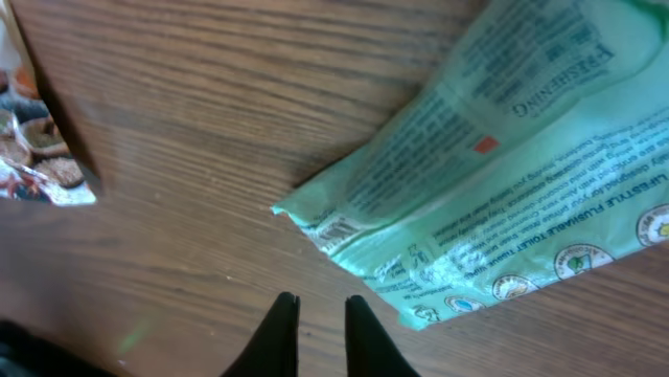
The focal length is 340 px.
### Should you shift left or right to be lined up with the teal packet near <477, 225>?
right

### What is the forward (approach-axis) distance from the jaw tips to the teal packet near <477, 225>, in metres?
0.011

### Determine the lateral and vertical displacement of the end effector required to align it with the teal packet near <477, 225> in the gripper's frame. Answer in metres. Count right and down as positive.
(0.042, -0.021)

